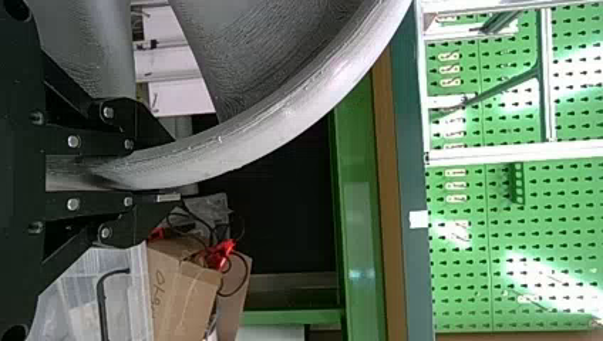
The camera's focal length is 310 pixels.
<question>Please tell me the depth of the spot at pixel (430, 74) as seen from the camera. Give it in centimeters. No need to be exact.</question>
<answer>119 centimeters.</answer>
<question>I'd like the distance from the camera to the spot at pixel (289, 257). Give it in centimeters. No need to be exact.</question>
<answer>130 centimeters.</answer>
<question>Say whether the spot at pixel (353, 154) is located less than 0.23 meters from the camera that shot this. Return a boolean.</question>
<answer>False</answer>
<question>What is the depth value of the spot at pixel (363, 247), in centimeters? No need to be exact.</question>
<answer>47 centimeters.</answer>
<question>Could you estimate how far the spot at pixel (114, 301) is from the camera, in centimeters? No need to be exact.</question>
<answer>65 centimeters.</answer>
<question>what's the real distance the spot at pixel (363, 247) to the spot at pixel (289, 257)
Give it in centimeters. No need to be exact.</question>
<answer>88 centimeters.</answer>
